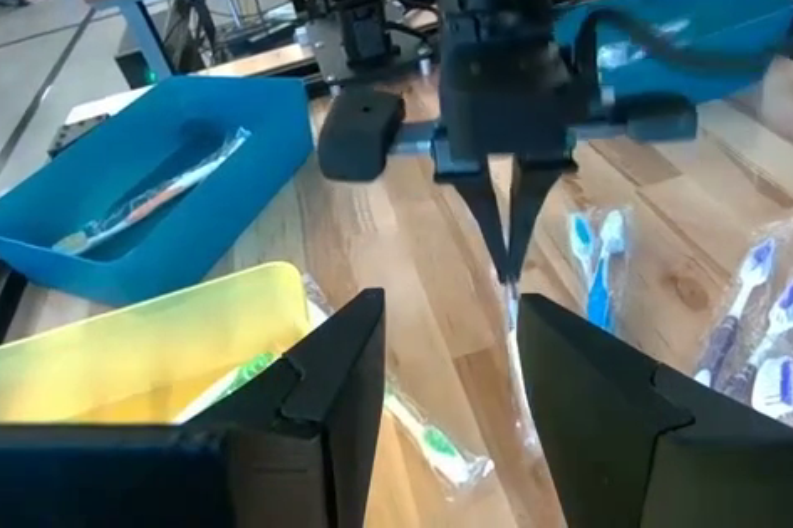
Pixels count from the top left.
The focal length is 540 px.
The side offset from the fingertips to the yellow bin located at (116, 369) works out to nineteen centimetres left.
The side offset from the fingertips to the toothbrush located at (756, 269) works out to twenty centimetres right.
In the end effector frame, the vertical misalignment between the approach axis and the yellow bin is fourteen centimetres down.
